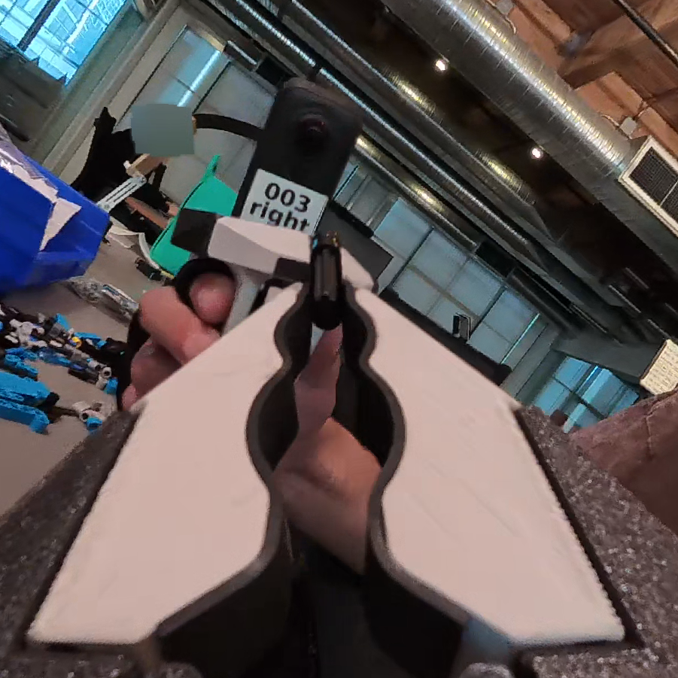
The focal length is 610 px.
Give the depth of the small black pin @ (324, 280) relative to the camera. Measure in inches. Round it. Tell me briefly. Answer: Approximately 6 inches.
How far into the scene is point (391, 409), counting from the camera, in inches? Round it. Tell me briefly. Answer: Looks like 4 inches.
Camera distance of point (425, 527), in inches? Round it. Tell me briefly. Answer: Maybe 3 inches.
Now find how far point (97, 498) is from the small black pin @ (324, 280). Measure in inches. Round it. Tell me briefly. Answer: 3 inches
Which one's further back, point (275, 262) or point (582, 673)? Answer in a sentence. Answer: Point (275, 262) is the farther one.
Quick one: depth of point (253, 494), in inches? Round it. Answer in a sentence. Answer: I'd say 3 inches.
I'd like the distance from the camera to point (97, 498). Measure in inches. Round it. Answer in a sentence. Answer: It's about 3 inches away.
